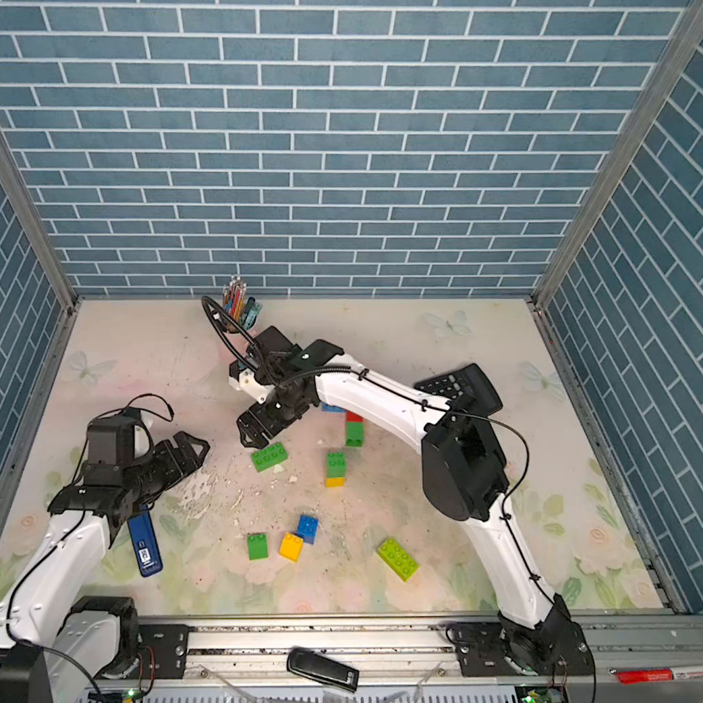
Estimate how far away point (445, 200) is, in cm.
106.1
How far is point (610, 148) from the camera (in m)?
0.97
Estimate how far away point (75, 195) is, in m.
1.05
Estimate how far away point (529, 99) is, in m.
0.90
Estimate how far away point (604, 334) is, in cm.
104.3
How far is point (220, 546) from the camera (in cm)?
86.0
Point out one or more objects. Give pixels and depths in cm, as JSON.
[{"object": "long lime lego brick", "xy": [394, 553], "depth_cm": 83.6}, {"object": "small blue lego", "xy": [307, 526], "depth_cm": 83.9}, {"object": "small green lego", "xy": [258, 542], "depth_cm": 83.8}, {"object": "black remote on rail", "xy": [308, 662], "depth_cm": 71.3}, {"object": "yellow lego", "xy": [291, 546], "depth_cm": 83.7}]
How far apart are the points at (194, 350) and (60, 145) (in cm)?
49.0
